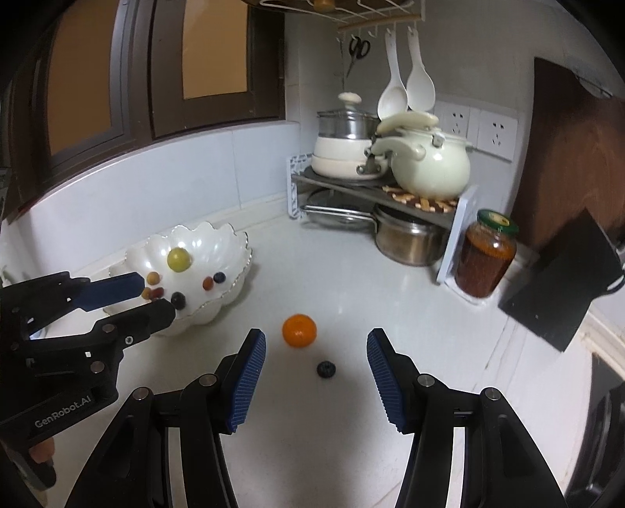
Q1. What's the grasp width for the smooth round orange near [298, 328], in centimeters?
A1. about 4 cm

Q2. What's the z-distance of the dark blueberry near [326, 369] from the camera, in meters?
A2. about 0.26 m

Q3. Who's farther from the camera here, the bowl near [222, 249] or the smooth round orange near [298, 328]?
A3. the bowl

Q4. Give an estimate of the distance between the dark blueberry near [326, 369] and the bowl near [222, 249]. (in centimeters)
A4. about 30 cm

